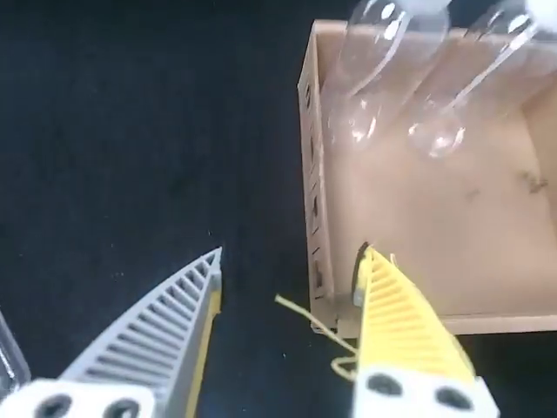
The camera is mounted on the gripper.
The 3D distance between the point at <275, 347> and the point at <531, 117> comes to 211 mm.
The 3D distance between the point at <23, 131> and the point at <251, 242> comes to 145 mm.
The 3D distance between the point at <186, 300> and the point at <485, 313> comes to 177 mm.
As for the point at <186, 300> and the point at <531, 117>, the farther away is the point at <531, 117>.
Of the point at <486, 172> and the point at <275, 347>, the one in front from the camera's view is the point at <275, 347>.
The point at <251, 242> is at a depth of 215 mm.
